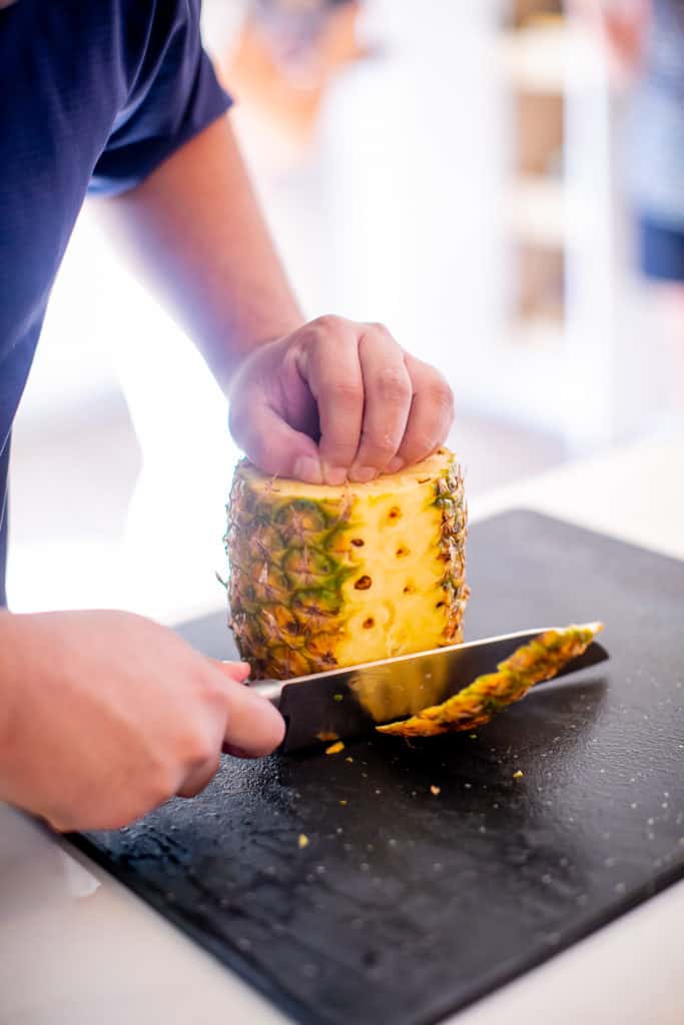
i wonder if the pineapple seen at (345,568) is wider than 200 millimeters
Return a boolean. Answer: false
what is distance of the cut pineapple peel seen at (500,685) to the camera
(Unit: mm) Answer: Somewhere near 863 millimeters.
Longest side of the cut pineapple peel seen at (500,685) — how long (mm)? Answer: I'd put the cut pineapple peel seen at (500,685) at 124 millimeters.
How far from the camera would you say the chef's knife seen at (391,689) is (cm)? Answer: The camera is 89.0 centimeters from the chef's knife seen at (391,689).
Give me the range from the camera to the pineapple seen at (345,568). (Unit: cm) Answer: I'd estimate 89.9 centimeters.
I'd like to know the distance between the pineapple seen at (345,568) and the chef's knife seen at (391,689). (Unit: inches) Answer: It comes to 2.6 inches.
